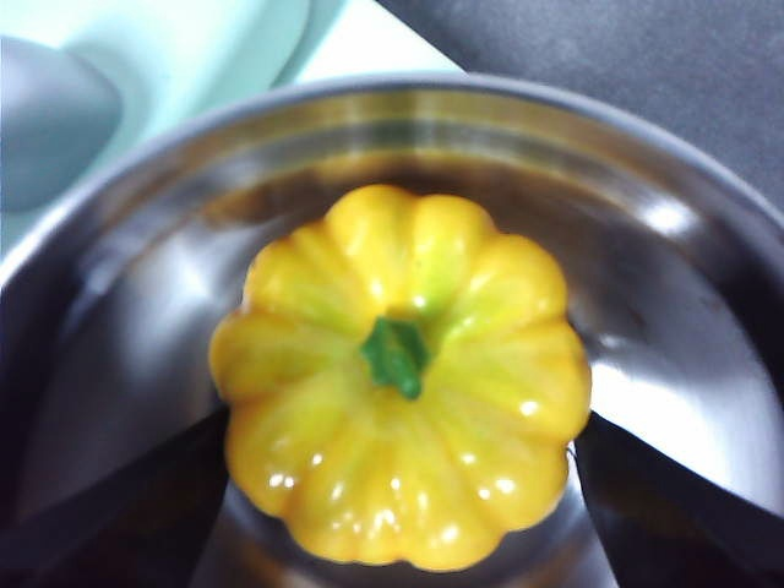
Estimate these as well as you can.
If the steamer and the pumpkin were packed into a tray keeping their left-to-right order from the photo, which end would the pumpkin go in, left or right?

Left

In the horizontal range covered by the steamer and the pumpkin, is the steamer at the left or right end?

Right

A robot reported the pumpkin as the more distant object compared with the steamer. Was that report accurate?

No

